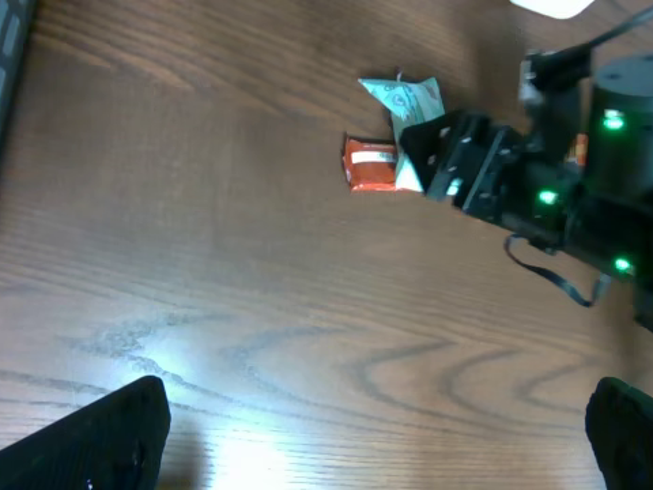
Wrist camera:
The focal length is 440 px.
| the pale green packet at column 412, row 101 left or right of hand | Right |
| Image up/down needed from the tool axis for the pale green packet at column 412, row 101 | Up |
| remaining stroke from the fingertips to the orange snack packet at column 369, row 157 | 32.6 cm |
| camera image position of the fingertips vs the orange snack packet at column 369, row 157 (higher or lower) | Lower |
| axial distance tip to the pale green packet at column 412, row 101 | 35.8 cm |
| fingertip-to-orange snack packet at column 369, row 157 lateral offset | Left: 0.5 cm |
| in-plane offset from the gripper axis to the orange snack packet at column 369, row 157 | Left: 0.5 cm; down: 3.2 cm |
